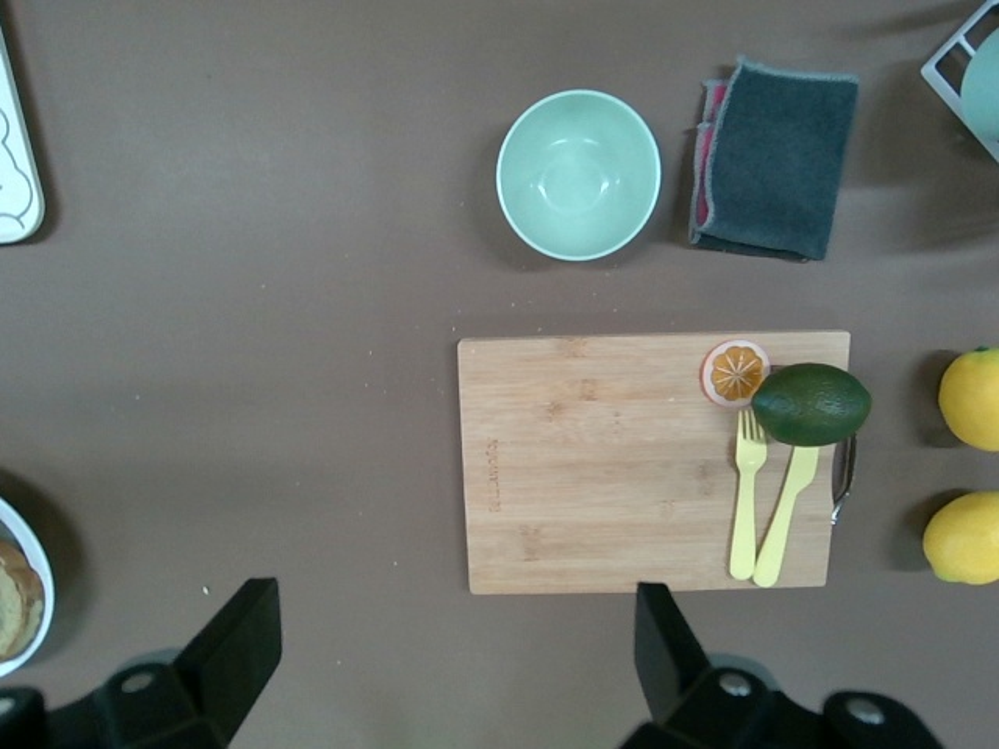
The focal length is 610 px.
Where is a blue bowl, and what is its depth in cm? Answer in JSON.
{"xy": [578, 170], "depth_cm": 48.0}
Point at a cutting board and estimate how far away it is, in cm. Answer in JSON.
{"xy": [598, 451], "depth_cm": 52.9}
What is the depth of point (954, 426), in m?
0.50
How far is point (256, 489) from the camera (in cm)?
55.9
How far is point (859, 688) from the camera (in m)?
0.59
